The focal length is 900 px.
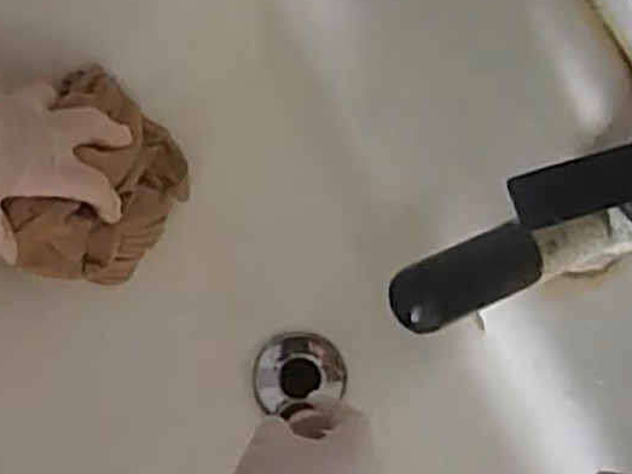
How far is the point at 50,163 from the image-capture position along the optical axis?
50.9 centimetres

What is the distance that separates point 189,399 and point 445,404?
0.171 metres

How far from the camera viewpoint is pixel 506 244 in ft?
1.233

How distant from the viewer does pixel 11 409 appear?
22.41 inches

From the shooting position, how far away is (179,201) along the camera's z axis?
24.49 inches

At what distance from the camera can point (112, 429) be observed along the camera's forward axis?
1.919 feet

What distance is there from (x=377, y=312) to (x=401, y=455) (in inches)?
3.85

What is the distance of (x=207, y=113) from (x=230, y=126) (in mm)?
18

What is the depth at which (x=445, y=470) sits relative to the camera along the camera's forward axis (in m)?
0.599

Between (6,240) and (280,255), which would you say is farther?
(280,255)

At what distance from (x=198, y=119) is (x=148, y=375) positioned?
178mm

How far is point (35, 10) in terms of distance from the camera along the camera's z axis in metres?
0.584

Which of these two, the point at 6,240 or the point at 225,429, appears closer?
the point at 6,240

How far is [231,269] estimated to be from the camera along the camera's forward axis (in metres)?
0.625

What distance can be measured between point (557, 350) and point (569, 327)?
0.046ft

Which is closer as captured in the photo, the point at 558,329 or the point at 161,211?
the point at 558,329

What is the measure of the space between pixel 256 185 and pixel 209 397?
14.8cm

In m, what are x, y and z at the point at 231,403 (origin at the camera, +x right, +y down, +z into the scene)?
(-0.058, 0.113, 0.605)

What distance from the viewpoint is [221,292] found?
62.4 cm

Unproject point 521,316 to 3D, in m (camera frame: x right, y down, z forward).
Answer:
(0.114, 0.044, 0.503)

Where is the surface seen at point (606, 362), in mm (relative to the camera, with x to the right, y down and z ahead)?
(153, 66, 481)
